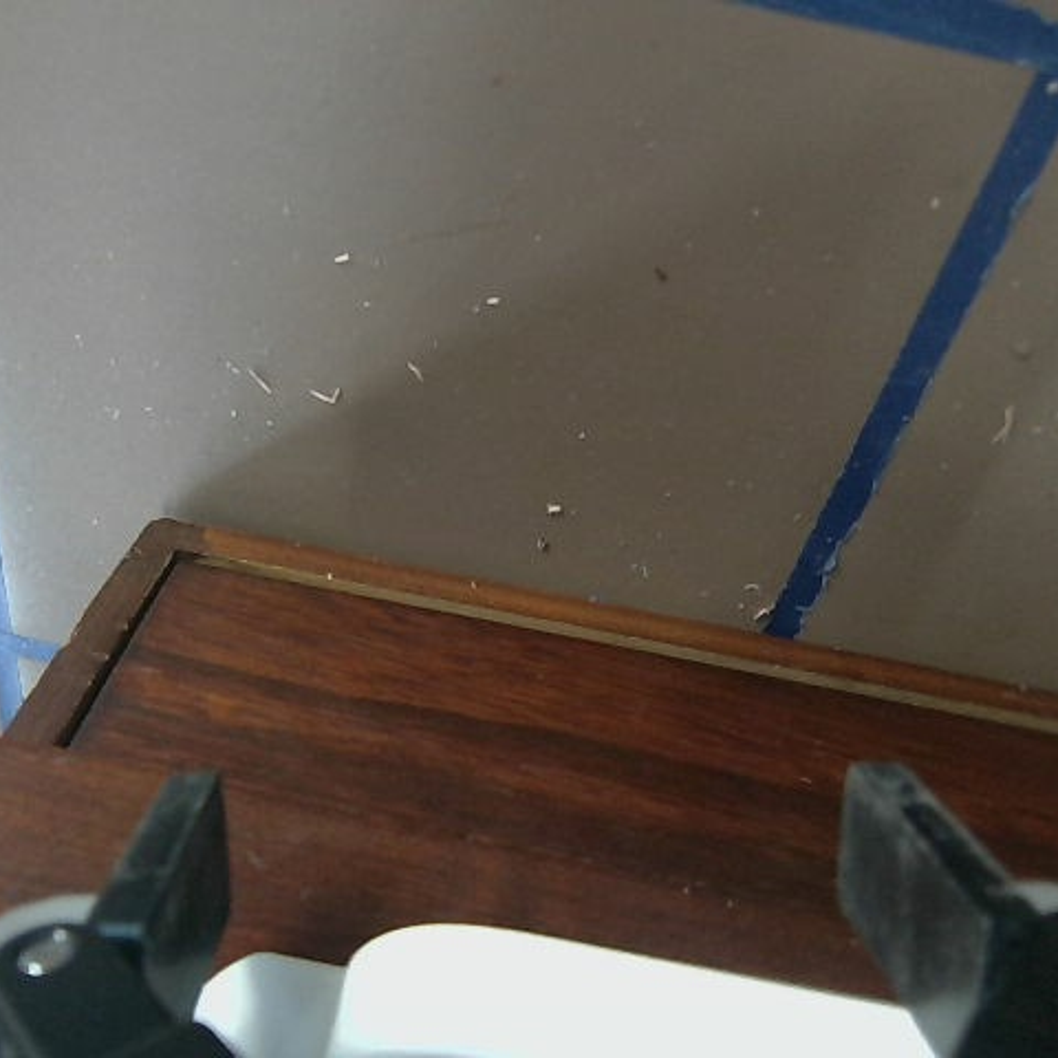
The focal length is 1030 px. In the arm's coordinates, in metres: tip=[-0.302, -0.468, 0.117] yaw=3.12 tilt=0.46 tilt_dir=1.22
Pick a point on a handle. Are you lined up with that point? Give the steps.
Handle: at (598, 992)
Going straight down, the gripper lands at: (586, 396)
Offset right in the picture ≈ 0.013 m
Offset up in the picture ≈ -0.043 m
Picture right, in the arm's axes = (cos(yaw), sin(yaw)) = (cos(3.12), sin(3.12)) = (-1.000, 0.022)
Picture up, in the arm's axes = (-sin(yaw), cos(yaw)) = (-0.022, -1.000)
Move = offset right · picture right + offset up · picture up = 0.013 · (-1.000, 0.022) + (-0.043) · (-0.022, -1.000) = (-0.012, 0.043) m
Goal = tip + move = (-0.302, -0.468) + (-0.012, 0.043) = (-0.314, -0.425) m
Length of the move = √((-0.012)² + 0.043²) = 0.045 m
Lined up (within 0.02 m)? 0.045 ≥ 0.02, so no
